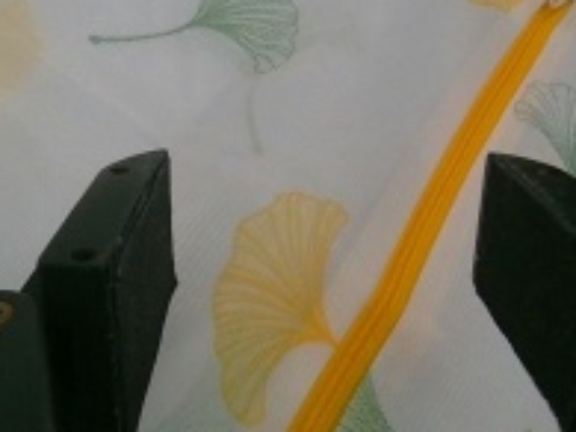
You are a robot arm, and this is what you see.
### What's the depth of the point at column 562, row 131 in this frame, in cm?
Approximately 22 cm

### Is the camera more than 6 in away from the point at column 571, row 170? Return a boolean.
True

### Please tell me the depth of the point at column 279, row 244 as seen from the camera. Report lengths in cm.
Approximately 17 cm

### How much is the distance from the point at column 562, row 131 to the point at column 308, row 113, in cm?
Approximately 9 cm

